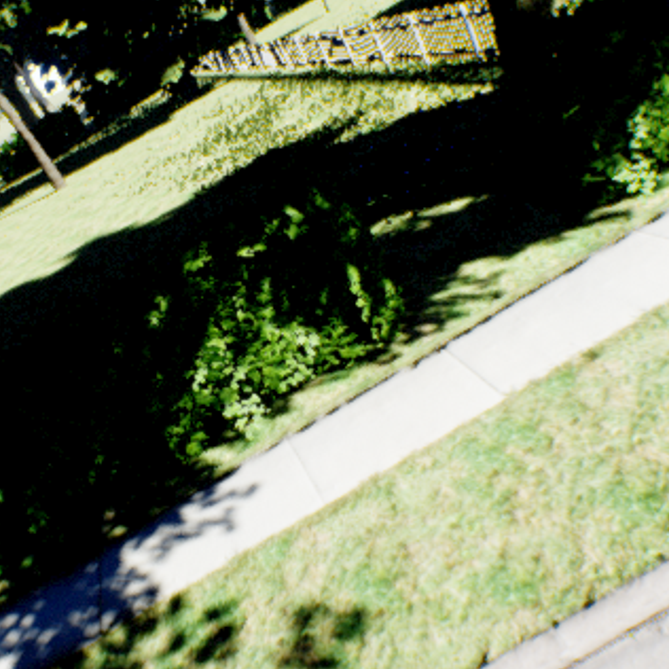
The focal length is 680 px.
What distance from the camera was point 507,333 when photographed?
678 cm

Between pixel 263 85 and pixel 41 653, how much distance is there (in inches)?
1055

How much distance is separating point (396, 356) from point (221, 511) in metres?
2.48

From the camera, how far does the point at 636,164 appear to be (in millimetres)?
7975

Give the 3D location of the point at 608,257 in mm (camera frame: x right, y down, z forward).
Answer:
(2559, -759, 7123)

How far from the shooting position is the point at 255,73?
33747mm

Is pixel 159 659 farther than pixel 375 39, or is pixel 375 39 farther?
pixel 375 39

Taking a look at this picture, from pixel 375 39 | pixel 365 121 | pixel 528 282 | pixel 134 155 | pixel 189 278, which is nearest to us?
pixel 189 278

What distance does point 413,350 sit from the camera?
7.18m

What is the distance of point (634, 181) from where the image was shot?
834 cm

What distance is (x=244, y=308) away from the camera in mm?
6644

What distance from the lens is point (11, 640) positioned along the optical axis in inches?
236

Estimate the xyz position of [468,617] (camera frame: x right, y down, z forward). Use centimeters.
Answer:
(79, 176, 447)

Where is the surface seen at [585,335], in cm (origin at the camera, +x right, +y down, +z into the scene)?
(207, 0, 629)

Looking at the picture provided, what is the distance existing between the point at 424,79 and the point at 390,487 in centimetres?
1318

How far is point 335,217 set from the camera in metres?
6.59

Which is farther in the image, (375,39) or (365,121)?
(375,39)

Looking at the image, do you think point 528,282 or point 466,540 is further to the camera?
point 528,282

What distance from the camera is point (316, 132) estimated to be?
17226mm

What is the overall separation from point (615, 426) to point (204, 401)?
3719mm

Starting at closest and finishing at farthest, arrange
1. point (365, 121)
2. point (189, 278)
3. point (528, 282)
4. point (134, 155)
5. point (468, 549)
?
point (468, 549) → point (189, 278) → point (528, 282) → point (365, 121) → point (134, 155)

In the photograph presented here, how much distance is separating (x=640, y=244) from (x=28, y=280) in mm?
17154

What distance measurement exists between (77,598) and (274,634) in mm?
2345
